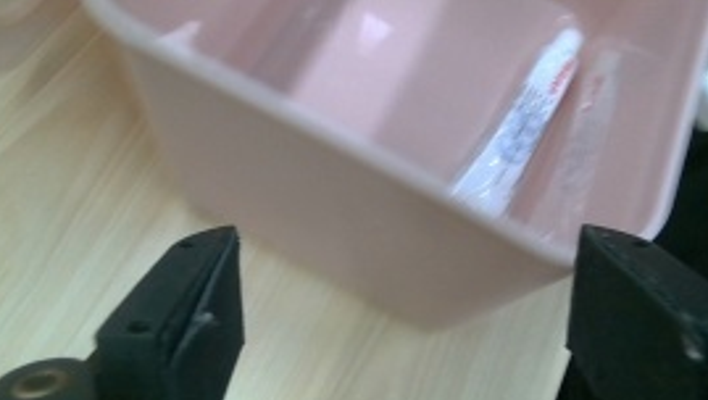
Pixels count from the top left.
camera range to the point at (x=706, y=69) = 6.9 in.
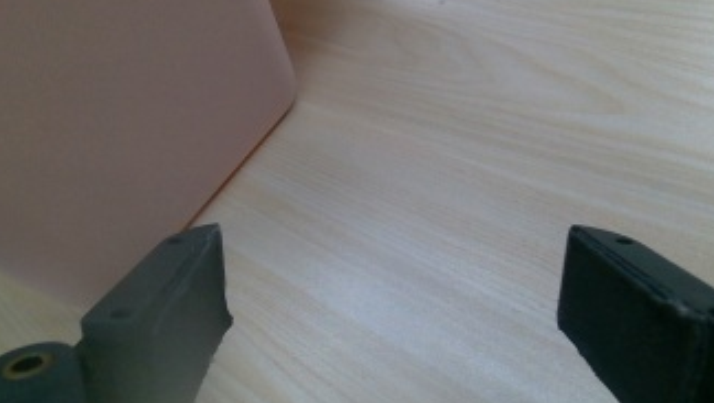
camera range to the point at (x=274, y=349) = 7.2 in.
